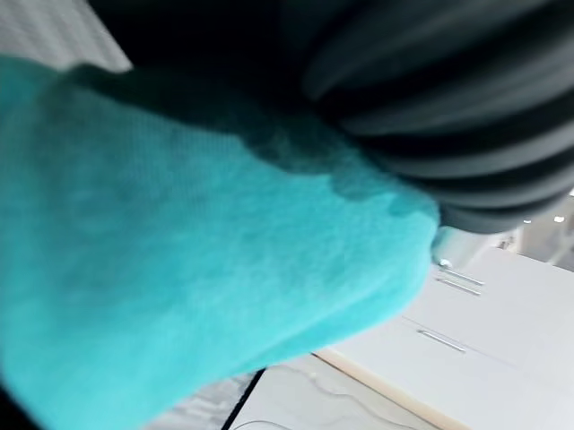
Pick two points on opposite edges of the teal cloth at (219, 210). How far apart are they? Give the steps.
Actual size ≈ 8.2 cm
Endpoints: (219, 75), (219, 378)
Apparent size = 378 - 75 = 303 px
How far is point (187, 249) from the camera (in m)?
0.065
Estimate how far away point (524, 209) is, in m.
0.079
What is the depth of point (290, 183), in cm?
7.1
